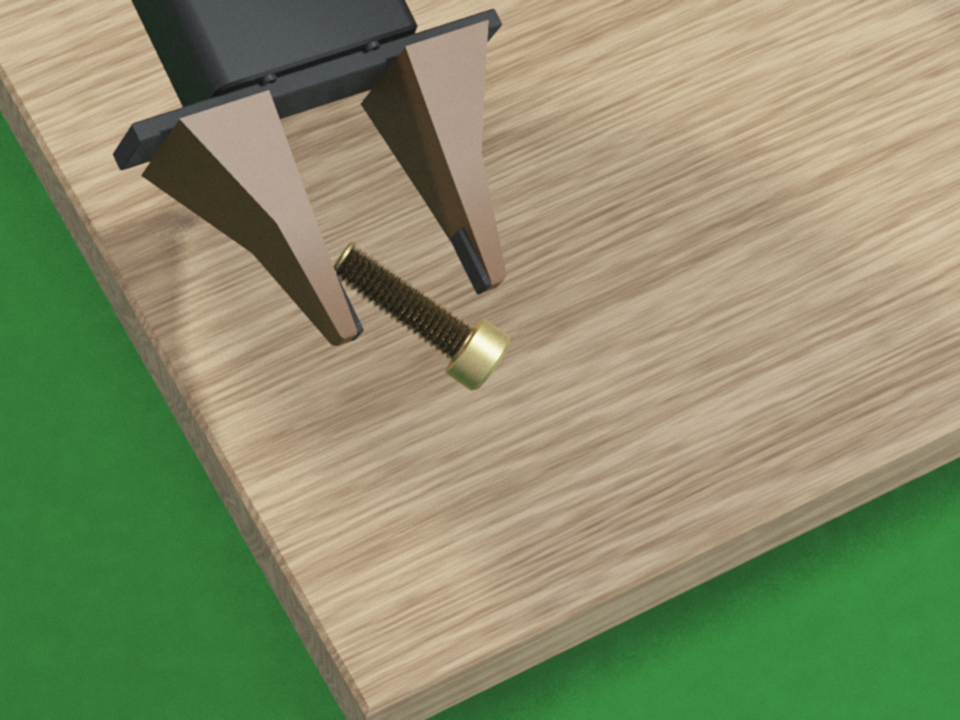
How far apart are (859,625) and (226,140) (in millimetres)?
1095

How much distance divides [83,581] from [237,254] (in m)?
0.87

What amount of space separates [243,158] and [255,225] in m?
0.02

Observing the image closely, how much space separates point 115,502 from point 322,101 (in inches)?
40.42

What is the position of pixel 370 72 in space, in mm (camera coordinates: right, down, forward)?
(-31, -81, 934)

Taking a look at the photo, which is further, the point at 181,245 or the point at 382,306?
the point at 181,245

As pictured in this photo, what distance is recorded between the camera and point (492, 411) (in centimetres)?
105.0

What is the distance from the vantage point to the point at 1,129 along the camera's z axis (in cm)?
205.8

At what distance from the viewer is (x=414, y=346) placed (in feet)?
3.48

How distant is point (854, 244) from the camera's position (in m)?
1.09

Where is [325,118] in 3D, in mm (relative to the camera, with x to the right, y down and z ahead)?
(-51, -80, 1099)

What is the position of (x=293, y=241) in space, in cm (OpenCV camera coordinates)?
(-5.1, -3.2, 90.2)

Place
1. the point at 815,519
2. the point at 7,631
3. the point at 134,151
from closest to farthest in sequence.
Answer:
the point at 134,151, the point at 815,519, the point at 7,631

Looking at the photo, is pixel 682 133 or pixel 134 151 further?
pixel 682 133

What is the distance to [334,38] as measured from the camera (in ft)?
3.03

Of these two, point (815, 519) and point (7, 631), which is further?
point (7, 631)

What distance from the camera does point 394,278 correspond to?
3.003ft

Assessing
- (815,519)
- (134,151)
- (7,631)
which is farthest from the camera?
(7,631)

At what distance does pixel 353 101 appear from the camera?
3.619 feet

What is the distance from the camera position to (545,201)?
3.573 ft

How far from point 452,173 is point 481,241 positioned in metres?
0.02

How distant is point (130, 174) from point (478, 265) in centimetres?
19.6

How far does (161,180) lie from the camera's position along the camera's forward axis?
0.92 meters
